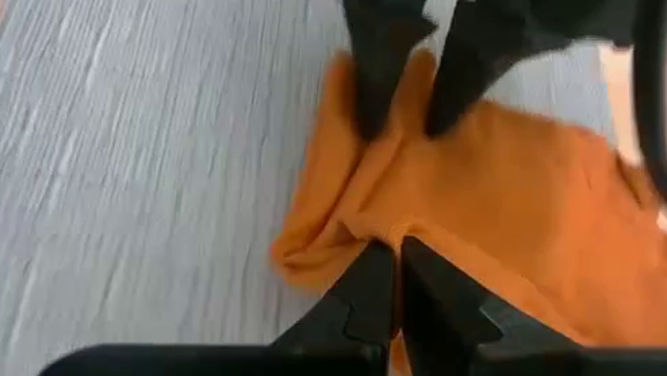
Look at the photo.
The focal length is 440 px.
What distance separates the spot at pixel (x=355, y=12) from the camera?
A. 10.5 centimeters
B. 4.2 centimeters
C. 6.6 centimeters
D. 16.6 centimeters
D. 16.6 centimeters
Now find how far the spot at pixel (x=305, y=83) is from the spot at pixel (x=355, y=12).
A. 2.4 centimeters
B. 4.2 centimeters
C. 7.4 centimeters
C. 7.4 centimeters
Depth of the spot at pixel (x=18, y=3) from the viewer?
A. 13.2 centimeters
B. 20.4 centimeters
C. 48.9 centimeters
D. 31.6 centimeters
B. 20.4 centimeters
